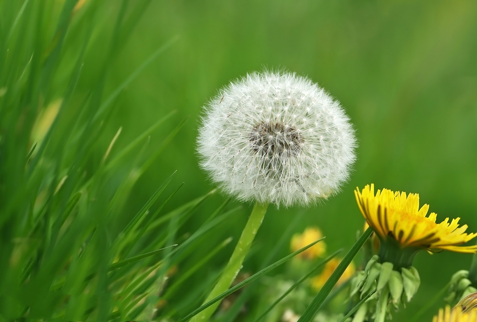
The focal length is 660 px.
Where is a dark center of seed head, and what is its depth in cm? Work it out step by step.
Position in the image: (276, 141)
Opposite edges: (250, 137), (302, 145)
Apparent size = √((302 − 250)² + (145 − 137)²) = 53 px
Real size ≈ 1.6 cm
Distance = focal length × real size / apparent size = 660 × 1.6 / 53 = 19.9 cm
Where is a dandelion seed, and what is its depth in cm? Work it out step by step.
Position in the image: (276, 140)
Opposite edges: (203, 124), (353, 155)
Apparent size = √((353 − 203)² + (155 − 124)²) = 153 px
Real size ≈ 4.6 cm
Distance = focal length × real size / apparent size = 660 × 4.6 / 153 = 19.8 cm
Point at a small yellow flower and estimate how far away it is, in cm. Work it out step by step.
Position in the image: (329, 271)
Opposite edges: (311, 282), (353, 265)
Apparent size = √((353 − 311)² + (282 − 265)²) = 45 px
Real size ≈ 1.9 cm
Distance = focal length × real size / apparent size = 660 × 1.9 / 45 = 27.9 cm
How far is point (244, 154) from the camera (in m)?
0.19
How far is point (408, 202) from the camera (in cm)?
17.8
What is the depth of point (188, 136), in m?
0.34
